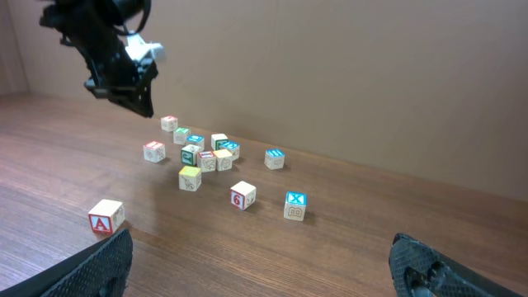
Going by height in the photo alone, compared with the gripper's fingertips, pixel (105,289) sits lower.
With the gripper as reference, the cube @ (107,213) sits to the left.
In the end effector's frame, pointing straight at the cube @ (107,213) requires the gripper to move down.
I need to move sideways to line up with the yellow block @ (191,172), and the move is 118 mm left.
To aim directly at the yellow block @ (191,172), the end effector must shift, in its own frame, down.
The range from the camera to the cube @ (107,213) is 336 mm.
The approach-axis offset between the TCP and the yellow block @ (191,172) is 317 mm.
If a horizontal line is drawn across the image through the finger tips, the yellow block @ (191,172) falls above it.
